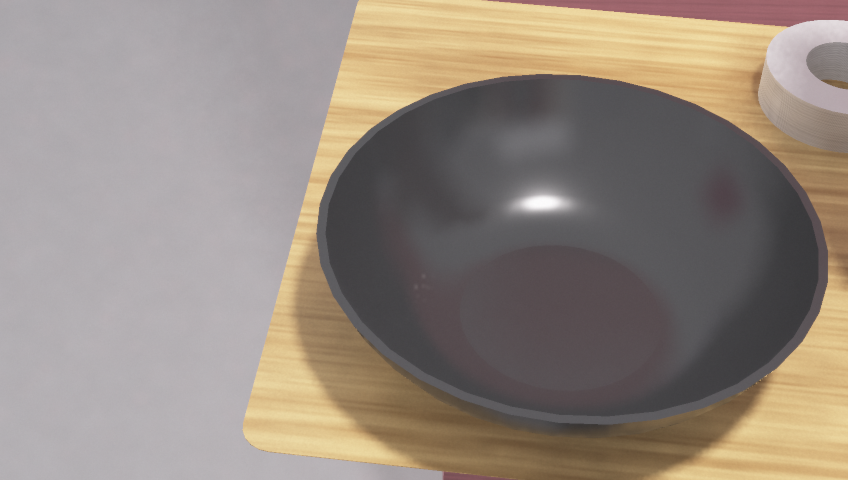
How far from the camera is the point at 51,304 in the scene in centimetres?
169.2

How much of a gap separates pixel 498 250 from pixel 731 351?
9.4 cm

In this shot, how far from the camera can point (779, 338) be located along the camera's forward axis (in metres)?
0.46

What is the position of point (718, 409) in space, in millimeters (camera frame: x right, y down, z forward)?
(96, 55, 482)

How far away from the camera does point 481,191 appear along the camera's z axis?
53.7cm

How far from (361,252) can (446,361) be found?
47mm

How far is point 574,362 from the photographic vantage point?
0.49m

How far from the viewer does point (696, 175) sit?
1.729ft

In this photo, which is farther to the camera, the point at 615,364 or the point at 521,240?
the point at 521,240

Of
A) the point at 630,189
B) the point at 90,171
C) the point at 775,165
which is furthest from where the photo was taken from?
the point at 90,171

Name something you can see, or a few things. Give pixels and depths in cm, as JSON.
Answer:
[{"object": "bowl", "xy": [571, 253], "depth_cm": 52.9}]

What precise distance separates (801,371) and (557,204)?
106mm

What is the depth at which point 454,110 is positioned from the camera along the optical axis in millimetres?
531

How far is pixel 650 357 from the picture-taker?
19.41 inches

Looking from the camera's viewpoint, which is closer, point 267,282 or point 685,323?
point 685,323

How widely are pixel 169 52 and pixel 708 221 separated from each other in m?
1.61

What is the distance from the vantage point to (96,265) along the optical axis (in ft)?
5.71

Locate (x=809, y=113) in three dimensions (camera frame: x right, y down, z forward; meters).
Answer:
(0.150, -0.049, 0.574)
